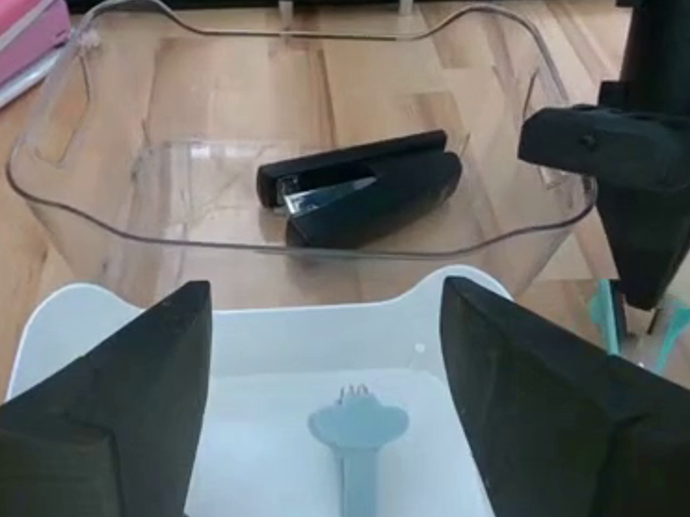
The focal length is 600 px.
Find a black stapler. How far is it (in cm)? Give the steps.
Pixel: (356, 190)
Edges: (287, 210), (460, 175)
Size in the image = sqrt((460 - 287)^2 + (210 - 175)^2) = 177 px
Real size: about 10.7 cm
Distance = focal length * real size / size in the image = 600 * 10.7 / 177 = 36.3 cm
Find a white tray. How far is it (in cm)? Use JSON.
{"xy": [292, 354], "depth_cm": 28.5}
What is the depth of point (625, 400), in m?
0.062
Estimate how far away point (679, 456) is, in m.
0.052
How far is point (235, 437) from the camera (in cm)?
27.7
